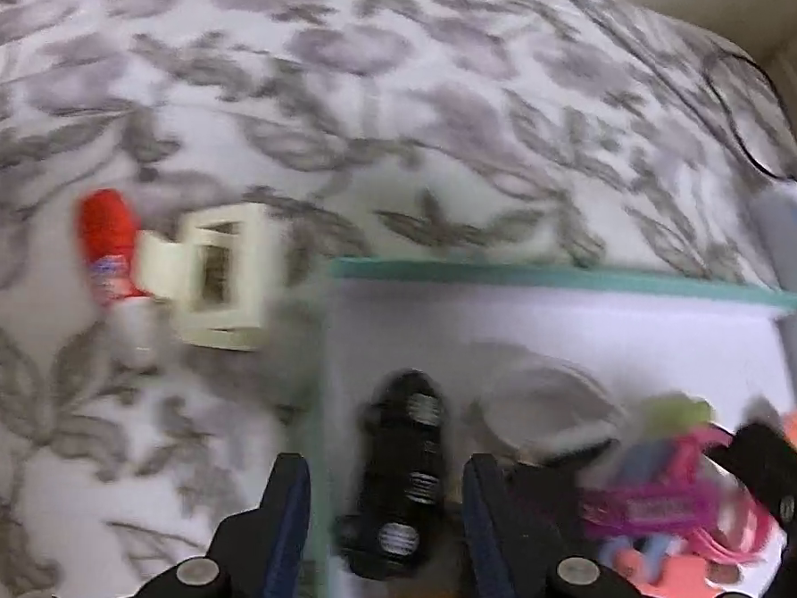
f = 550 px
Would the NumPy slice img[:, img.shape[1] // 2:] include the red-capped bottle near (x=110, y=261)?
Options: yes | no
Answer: no
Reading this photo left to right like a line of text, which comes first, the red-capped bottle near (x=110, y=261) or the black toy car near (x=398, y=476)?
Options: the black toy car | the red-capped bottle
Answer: the red-capped bottle
